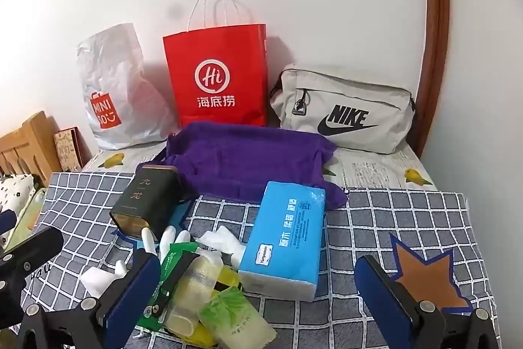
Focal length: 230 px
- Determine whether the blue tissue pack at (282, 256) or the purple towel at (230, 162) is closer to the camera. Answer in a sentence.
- Pretty sure it's the blue tissue pack.
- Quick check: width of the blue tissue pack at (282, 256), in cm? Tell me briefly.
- Probably around 8.4 cm.
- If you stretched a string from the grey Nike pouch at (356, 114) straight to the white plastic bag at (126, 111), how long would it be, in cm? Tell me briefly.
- Roughly 53.8 cm in a straight line.
